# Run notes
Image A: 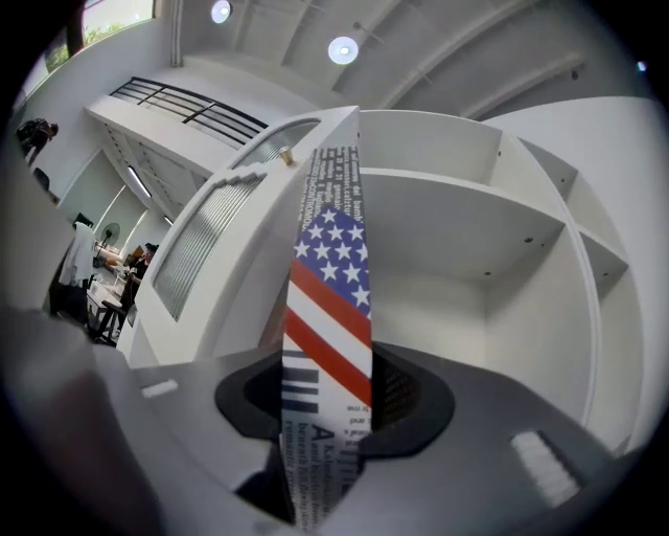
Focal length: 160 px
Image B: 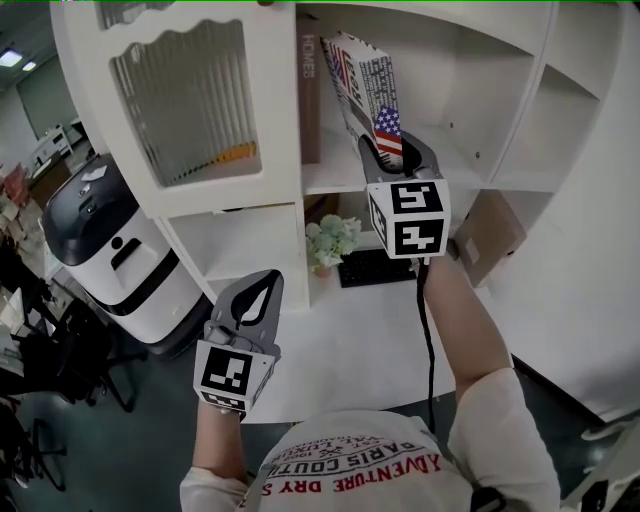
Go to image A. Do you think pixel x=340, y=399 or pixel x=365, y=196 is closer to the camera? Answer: Pixel x=340, y=399.
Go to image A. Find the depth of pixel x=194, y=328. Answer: Around 11.9 cm.
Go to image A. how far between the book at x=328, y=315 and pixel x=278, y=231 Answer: Around 14.3 cm.
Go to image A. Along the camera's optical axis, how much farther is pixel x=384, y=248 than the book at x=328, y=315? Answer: Around 23.2 cm.
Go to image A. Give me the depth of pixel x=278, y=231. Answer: Around 18.7 cm.
